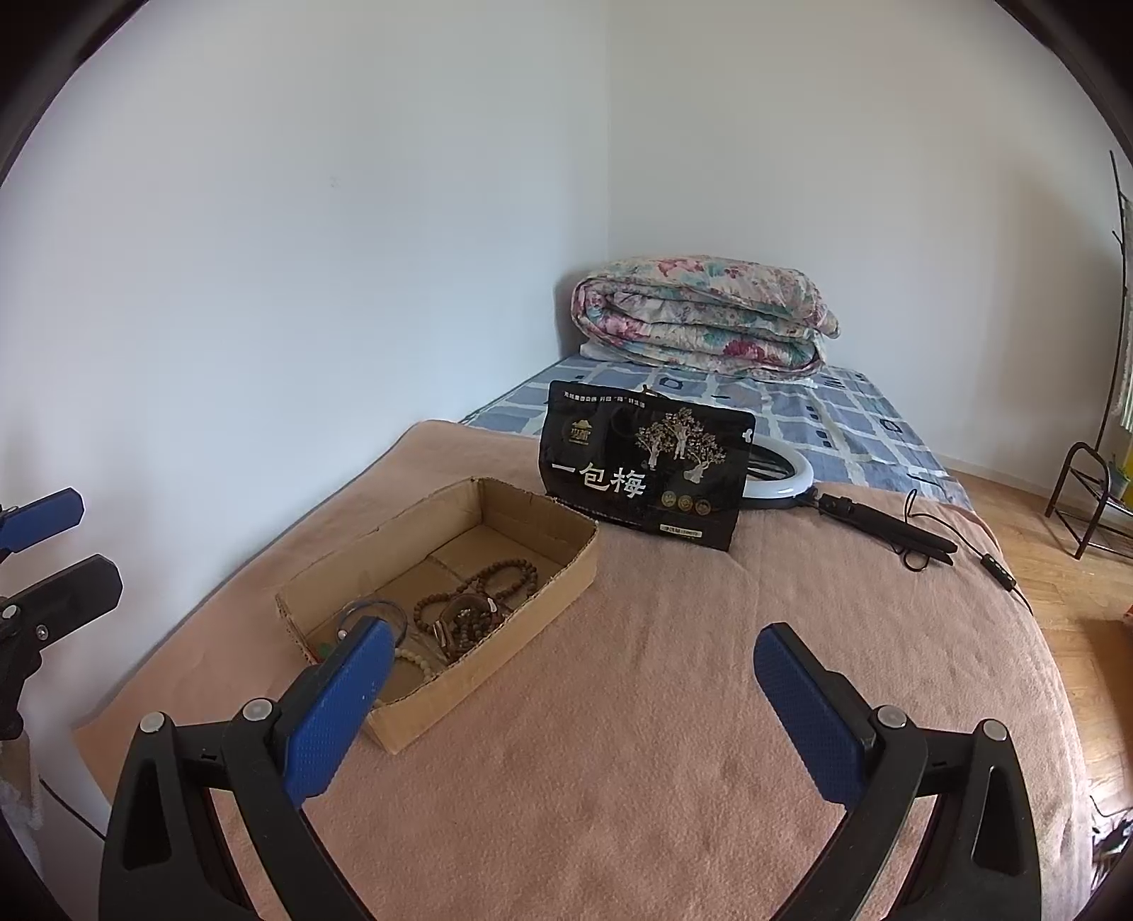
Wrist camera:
1. Pretend the robot grabs the black snack bag at (643, 462) and brings it to the cardboard box at (469, 526). Does the gripper carry it left or right in the frame?
left
2. Does the black snack bag at (643, 462) measure more than 11 centimeters in width?
Yes
